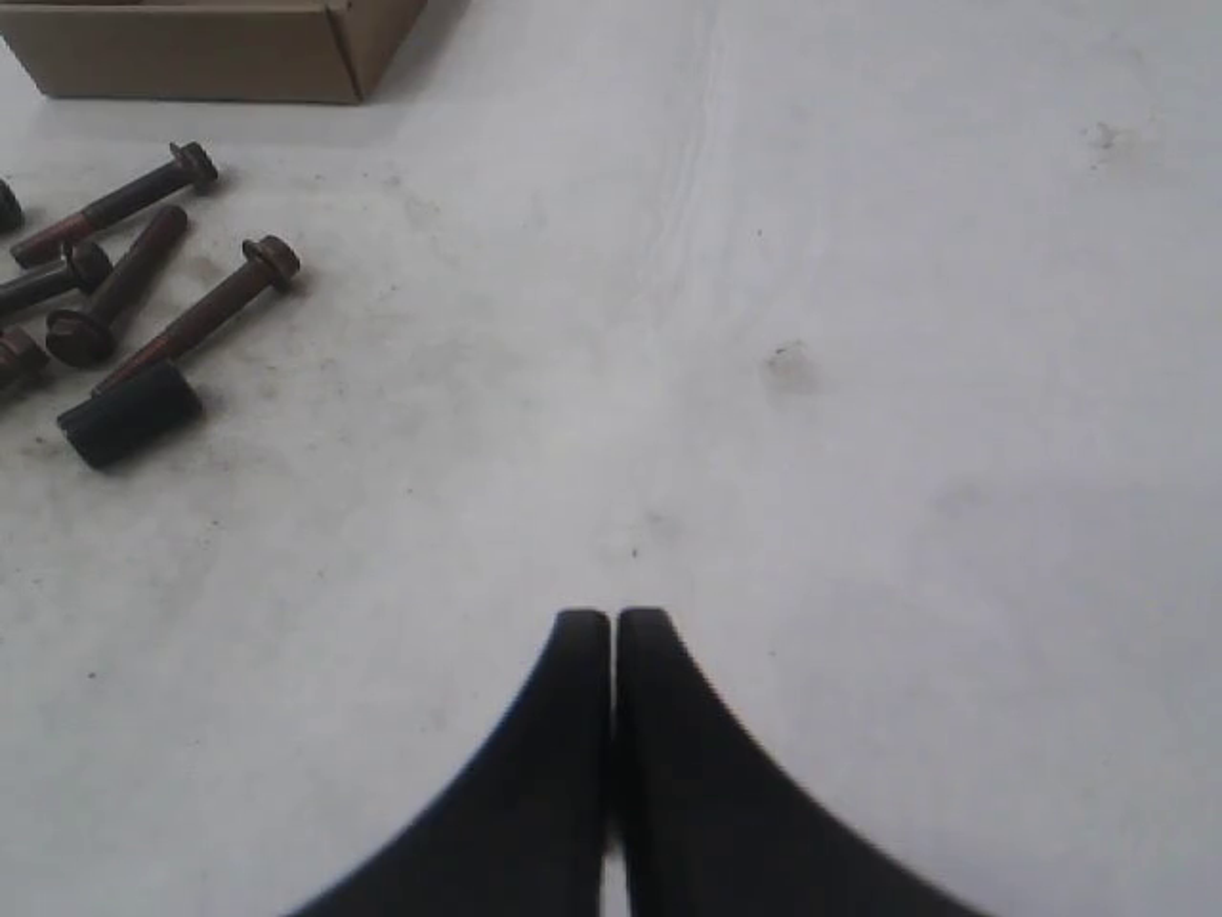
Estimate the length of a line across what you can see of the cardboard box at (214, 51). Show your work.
Physical size ≈ 15.8 cm
Edge pixels: (14, 51), (394, 51)
Size in the image = 394 − 14 = 380 px
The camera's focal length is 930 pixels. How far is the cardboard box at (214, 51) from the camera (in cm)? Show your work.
Depth = focal length × physical size / size in the image = 930 × 15.8 / 380 = 38.7 cm
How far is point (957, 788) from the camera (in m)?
0.197
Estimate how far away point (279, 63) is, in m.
0.378
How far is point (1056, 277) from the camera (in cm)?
29.0
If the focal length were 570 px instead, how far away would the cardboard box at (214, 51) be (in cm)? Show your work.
Depth = focal length × physical size / size in the image = 570 × 15.8 / 380 = 23.7 cm
